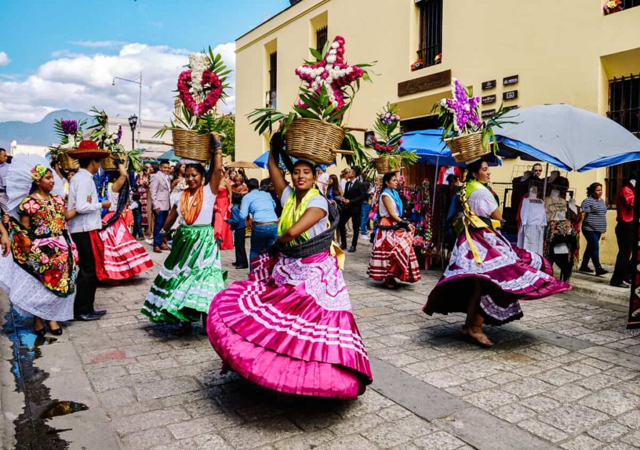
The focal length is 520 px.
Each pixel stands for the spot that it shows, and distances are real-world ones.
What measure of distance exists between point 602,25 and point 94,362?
10.2 m

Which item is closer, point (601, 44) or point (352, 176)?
point (601, 44)

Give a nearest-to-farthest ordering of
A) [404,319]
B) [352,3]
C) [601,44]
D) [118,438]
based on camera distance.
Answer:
[118,438], [404,319], [601,44], [352,3]

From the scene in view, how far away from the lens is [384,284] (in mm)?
8414

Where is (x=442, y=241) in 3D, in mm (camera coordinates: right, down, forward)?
(2349, 317, 9992)

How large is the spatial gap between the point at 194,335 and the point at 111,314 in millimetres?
1527

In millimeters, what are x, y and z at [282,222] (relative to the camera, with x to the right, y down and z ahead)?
(-293, -22, 4047)

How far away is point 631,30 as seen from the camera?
9352mm

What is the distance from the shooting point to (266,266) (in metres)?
4.15

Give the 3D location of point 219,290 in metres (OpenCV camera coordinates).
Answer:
(-1.04, 0.68, 5.43)

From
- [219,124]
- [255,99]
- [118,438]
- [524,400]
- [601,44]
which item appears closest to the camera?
[118,438]

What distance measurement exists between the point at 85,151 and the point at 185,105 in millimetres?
1406

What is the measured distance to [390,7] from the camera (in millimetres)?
15266

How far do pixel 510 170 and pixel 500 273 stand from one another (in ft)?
22.5

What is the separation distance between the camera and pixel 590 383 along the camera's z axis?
4.42 meters

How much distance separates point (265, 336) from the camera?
138 inches

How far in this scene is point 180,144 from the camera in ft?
16.8

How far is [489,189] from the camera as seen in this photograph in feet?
17.7

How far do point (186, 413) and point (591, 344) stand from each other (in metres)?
4.28

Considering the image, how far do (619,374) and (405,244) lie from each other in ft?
12.5

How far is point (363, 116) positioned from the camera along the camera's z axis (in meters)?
16.8

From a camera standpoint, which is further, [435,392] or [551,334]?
[551,334]

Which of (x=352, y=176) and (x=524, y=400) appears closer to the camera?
(x=524, y=400)
